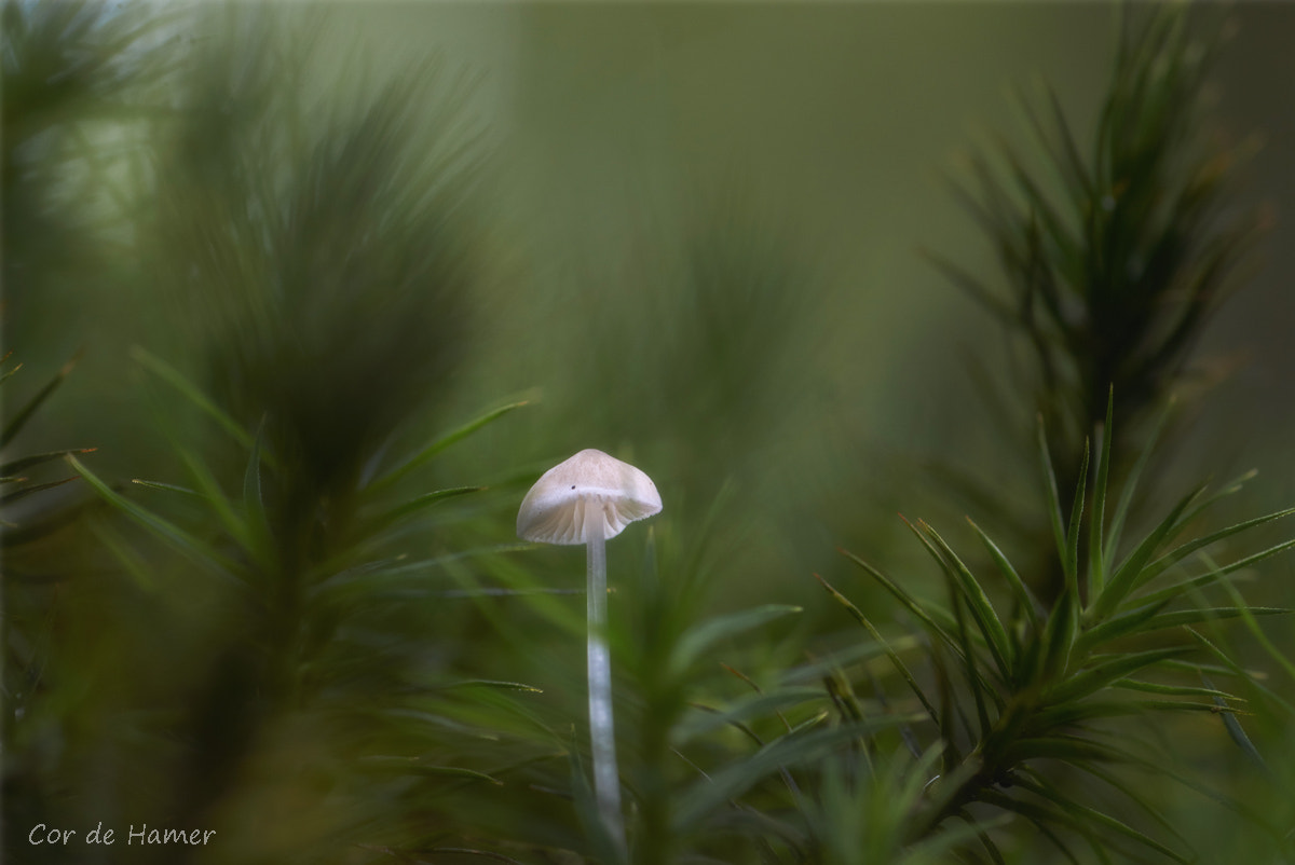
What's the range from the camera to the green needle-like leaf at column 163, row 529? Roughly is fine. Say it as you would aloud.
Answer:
Four centimetres
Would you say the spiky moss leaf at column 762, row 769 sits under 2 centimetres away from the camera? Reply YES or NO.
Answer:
NO
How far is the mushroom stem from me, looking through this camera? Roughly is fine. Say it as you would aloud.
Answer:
Four centimetres
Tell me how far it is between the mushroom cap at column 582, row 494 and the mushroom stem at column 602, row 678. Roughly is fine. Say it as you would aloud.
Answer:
One centimetre
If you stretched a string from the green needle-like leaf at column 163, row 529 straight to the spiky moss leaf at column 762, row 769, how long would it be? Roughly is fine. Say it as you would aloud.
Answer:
Three centimetres
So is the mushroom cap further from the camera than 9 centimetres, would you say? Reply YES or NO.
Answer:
NO
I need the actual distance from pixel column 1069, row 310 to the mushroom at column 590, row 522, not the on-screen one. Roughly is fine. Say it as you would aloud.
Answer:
Three centimetres
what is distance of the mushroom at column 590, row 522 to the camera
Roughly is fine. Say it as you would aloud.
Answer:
Five centimetres
